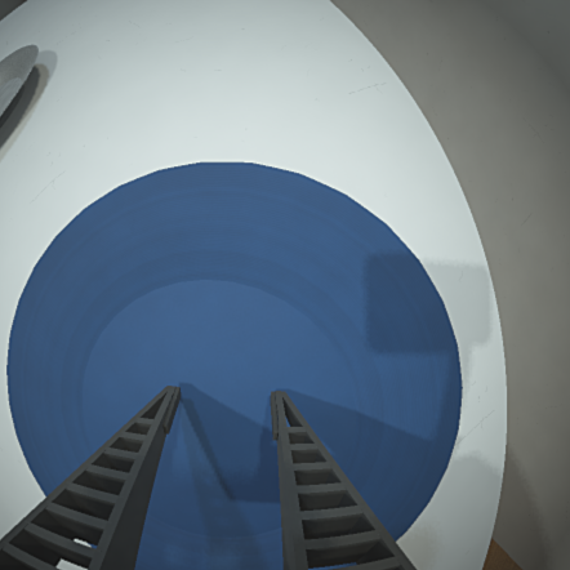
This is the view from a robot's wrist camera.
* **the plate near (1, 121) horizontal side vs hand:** left
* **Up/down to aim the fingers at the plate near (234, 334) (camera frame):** up
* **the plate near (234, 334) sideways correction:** right: 4 mm
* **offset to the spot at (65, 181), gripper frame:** left: 107 mm; up: 103 mm; forward: 61 mm
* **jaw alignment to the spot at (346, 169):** right: 60 mm; up: 99 mm
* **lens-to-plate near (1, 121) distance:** 140 mm
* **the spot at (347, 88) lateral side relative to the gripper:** right
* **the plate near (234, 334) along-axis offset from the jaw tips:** 14 mm
